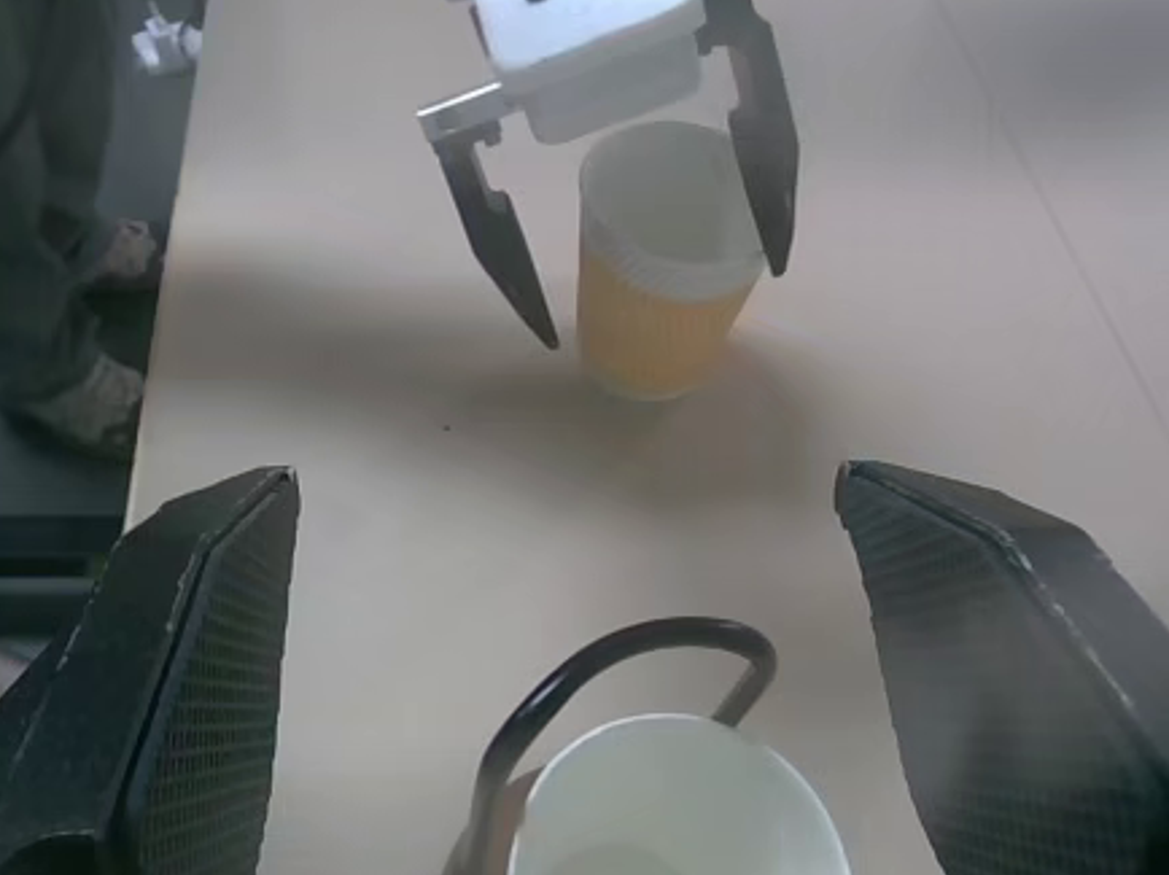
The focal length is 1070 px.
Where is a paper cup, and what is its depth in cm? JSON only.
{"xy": [672, 251], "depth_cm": 35.0}
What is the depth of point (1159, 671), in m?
0.065
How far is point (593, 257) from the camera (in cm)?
36.7
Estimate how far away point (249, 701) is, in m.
0.082
